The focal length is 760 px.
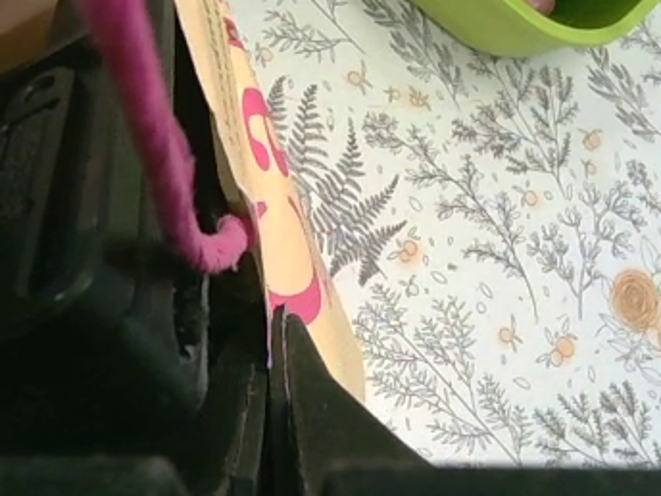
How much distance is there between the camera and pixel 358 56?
45.7 centimetres

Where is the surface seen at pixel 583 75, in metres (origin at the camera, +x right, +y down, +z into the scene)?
(0.171, -0.117, 0.521)

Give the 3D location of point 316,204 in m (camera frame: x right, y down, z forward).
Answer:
(-0.009, -0.025, 0.428)

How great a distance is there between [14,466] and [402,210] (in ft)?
1.378

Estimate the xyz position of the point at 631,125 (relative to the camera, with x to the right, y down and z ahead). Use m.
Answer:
(0.205, -0.084, 0.528)

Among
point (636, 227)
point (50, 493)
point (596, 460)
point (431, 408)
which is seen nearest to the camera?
point (50, 493)

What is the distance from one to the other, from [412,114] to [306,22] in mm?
85

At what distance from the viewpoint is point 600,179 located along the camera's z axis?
508 millimetres

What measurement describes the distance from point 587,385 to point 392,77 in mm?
222

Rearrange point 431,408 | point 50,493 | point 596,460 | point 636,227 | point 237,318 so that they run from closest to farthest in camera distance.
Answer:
1. point 50,493
2. point 237,318
3. point 431,408
4. point 596,460
5. point 636,227

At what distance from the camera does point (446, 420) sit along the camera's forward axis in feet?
1.422

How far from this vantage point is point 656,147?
0.532 meters

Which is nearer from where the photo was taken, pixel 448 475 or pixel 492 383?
pixel 448 475

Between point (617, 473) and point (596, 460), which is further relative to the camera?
point (596, 460)

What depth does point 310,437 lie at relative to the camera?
0.282 feet

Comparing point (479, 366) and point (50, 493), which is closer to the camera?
point (50, 493)

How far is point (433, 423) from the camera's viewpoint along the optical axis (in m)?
0.430

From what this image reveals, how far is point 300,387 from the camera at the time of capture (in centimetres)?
10.3

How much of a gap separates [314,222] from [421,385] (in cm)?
11.0

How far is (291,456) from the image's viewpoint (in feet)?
0.268

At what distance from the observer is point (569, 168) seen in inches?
19.71

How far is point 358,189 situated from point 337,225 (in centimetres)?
2.6

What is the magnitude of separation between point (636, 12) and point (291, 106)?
20.4cm
